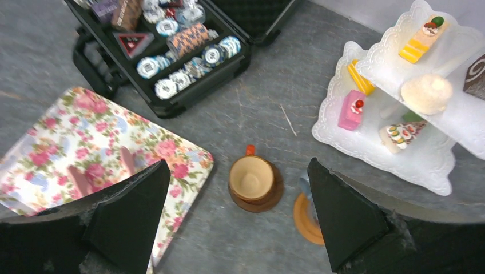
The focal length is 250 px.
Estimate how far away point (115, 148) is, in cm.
41.4
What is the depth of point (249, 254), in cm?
36.9
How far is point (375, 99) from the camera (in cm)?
47.1
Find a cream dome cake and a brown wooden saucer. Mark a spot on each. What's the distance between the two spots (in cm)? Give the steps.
Cream dome cake: at (426, 91), depth ~ 30.9 cm
Brown wooden saucer: at (309, 229), depth ~ 38.1 cm
Gap in the image plane ~ 23.9 cm
Depth gap = 38.1 - 30.9 = 7.2 cm
Total distance = sqrt(gap in the image plane**2 + depth gap**2) = sqrt(23.9**2 + 7.2**2) = 25.0 cm
